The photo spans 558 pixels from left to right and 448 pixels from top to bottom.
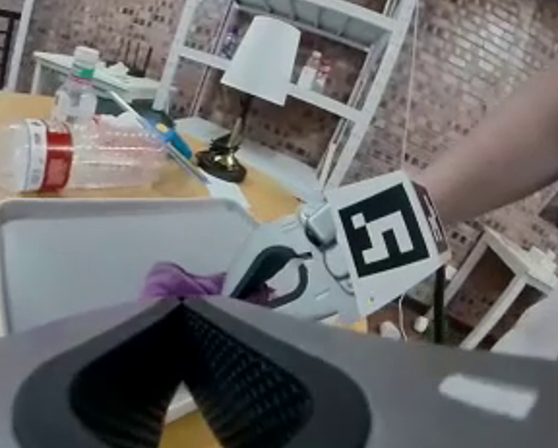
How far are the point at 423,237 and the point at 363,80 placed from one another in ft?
5.602

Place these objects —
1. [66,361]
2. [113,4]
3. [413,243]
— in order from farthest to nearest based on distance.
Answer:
[113,4], [413,243], [66,361]

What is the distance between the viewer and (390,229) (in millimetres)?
204

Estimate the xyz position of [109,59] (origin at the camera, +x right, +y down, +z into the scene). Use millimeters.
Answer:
(-1236, -1250, 1719)

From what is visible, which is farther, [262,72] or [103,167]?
[262,72]

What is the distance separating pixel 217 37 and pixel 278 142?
2.600 feet

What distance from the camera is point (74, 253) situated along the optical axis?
0.840 ft

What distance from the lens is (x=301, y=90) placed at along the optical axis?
1.189 m

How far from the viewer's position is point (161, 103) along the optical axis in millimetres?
1285

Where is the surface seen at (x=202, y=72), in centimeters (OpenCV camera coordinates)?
(-46.6, -100.5, 173.3)

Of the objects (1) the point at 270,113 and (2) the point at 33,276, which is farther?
(1) the point at 270,113

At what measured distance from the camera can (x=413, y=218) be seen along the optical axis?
0.196m

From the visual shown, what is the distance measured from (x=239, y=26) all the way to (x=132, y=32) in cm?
83.6

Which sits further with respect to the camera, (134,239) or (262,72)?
(262,72)

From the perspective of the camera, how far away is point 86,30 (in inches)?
64.36

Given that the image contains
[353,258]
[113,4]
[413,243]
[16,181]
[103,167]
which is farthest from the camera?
[113,4]

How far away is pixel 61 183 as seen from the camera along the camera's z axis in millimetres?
308

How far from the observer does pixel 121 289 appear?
0.258m

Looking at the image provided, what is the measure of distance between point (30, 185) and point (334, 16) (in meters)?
1.432

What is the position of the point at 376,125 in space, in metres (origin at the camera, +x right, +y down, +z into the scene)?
(0.609, -0.564, 1.760)

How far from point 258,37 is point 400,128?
1443mm

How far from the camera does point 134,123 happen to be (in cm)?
47.7

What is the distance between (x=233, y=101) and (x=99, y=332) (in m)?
1.940
